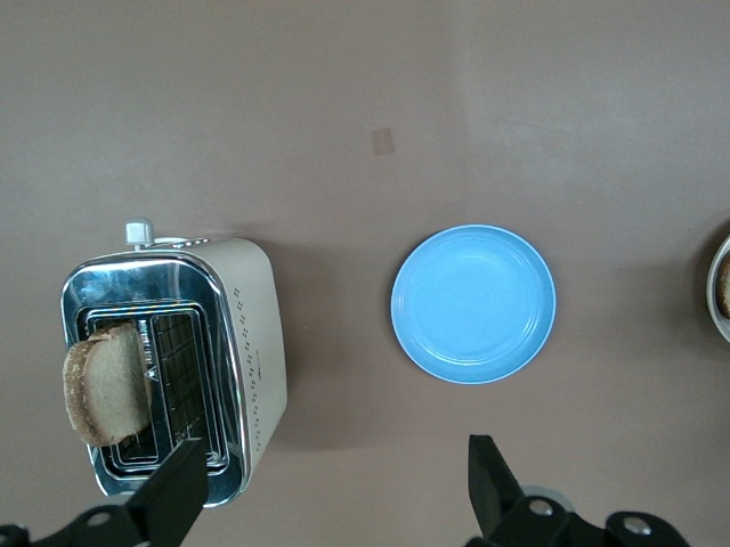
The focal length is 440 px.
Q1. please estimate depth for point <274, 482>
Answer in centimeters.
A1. 61 cm

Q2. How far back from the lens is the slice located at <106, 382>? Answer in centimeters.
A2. 37 cm

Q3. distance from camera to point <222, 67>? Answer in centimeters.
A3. 52 cm

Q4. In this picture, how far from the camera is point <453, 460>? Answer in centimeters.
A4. 59 cm

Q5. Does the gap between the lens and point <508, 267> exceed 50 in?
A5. no

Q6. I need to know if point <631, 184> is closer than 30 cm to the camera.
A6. no

